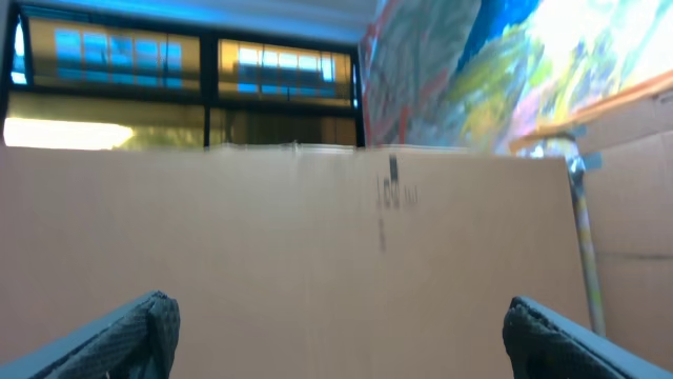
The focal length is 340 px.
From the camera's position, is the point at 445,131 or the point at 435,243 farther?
the point at 445,131

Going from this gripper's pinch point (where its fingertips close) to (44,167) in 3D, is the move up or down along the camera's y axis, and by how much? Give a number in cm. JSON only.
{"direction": "up", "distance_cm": 7.6}

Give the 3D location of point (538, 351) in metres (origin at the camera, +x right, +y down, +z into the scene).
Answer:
(0.048, 0.038, 0.081)

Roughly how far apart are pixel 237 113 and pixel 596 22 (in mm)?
2339

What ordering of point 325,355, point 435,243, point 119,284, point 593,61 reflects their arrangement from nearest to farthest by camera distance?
point 119,284
point 325,355
point 435,243
point 593,61

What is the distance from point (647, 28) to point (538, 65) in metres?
0.322

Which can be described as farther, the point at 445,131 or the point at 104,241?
the point at 445,131

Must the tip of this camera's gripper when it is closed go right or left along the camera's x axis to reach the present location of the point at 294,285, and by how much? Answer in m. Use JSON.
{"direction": "left", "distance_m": 0.090}

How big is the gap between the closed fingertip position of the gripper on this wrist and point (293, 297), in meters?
0.670

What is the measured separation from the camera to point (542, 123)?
113.8cm

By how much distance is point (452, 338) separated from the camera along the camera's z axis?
82.4cm

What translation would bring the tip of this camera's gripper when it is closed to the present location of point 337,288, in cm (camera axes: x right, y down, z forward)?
(0.0, 18.5, 66.3)

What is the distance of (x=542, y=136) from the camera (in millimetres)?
1101

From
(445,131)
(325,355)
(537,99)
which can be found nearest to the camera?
(325,355)

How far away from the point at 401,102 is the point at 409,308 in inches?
61.22

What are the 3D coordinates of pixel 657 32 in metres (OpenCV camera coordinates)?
(0.781, -0.386, 0.827)

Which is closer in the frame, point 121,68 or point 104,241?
point 104,241

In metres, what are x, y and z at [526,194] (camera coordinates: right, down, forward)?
(0.522, 0.011, 0.940)

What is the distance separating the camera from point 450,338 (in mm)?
823

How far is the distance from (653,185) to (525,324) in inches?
40.38

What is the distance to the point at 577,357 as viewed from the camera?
0.067m

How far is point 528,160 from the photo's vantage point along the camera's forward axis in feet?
3.132

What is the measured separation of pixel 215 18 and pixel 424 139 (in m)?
1.943

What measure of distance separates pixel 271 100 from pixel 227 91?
35.2cm

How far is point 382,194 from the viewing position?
817mm

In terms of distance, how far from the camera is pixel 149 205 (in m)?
0.678

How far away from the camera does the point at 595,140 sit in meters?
0.940
